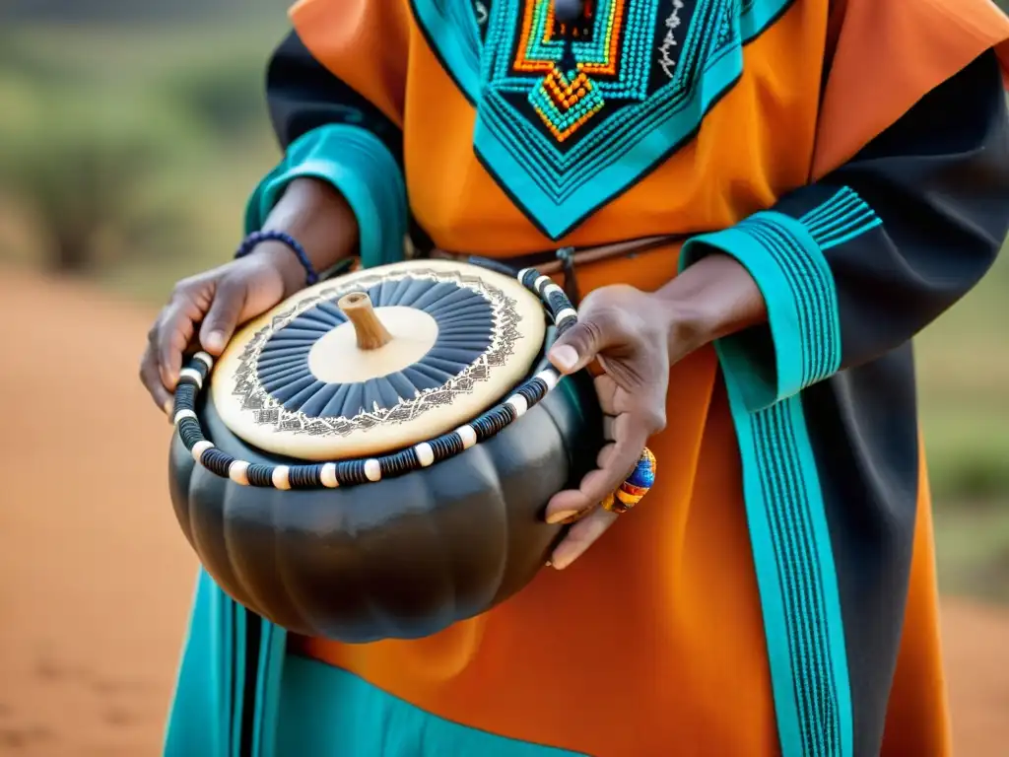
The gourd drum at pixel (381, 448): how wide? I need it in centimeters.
about 27.6 cm
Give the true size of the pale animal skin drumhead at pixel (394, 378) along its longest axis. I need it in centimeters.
about 21.9 cm
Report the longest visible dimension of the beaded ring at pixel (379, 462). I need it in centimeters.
about 22.5 cm
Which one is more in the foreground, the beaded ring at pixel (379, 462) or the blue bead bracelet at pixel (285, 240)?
the beaded ring
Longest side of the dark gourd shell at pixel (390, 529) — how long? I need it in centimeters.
about 24.7 cm
